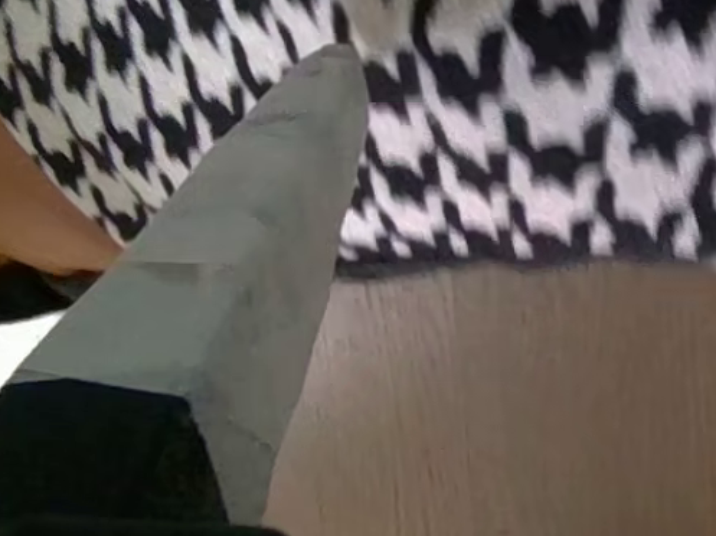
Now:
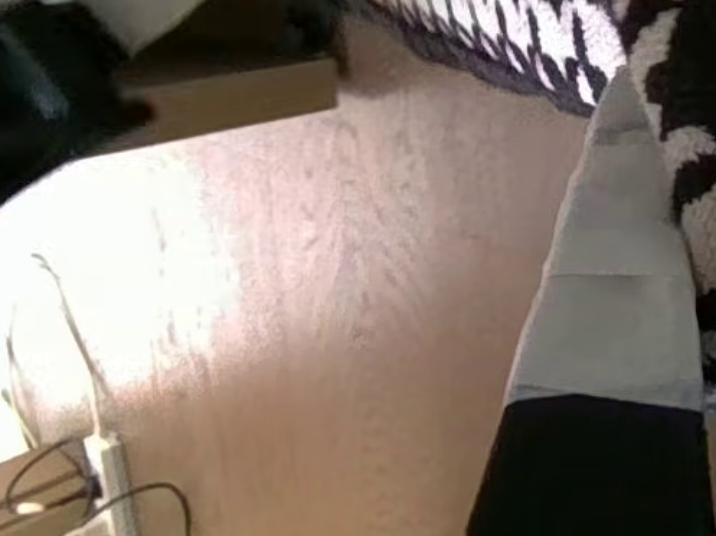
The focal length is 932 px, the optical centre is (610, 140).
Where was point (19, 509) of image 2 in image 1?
out of view
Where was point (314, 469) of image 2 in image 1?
out of view
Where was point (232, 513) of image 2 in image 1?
out of view
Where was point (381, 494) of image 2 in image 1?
out of view
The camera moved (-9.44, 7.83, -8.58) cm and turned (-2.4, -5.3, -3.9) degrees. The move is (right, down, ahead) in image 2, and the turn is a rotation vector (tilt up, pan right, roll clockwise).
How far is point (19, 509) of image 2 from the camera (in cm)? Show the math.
Match in image 1: out of view, so can't triangulate
Depth by eye ≈ 144.4 cm
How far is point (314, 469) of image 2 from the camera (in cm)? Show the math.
Match in image 1: out of view, so can't triangulate
Depth by eye ≈ 95.9 cm
